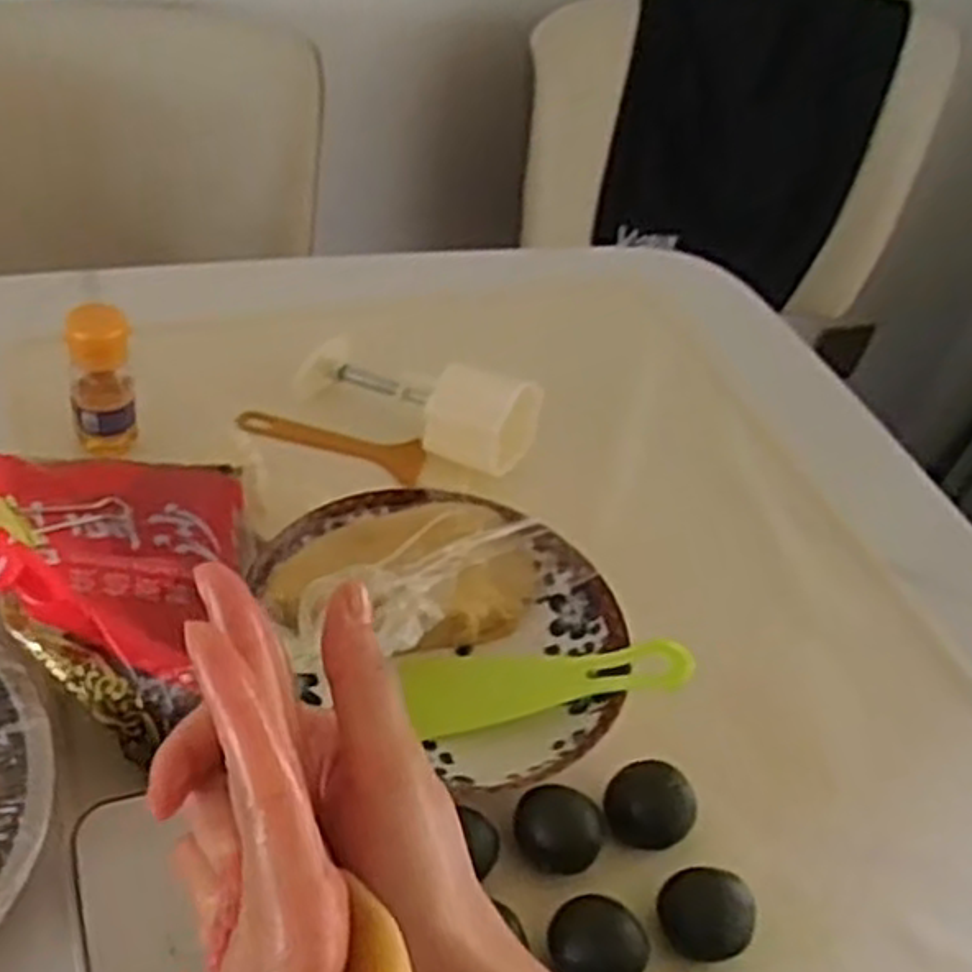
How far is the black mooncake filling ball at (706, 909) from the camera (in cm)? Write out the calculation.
Edge pixels: (656, 915), (756, 915)
Real size ~ 4.4 cm
Size in pixels = 756 - 656 = 100 px
Focal length ~ 1080 px
Distance from the camera = focal length * real size / size in pixels = 1080 * 4.4 / 100 = 47.5 cm
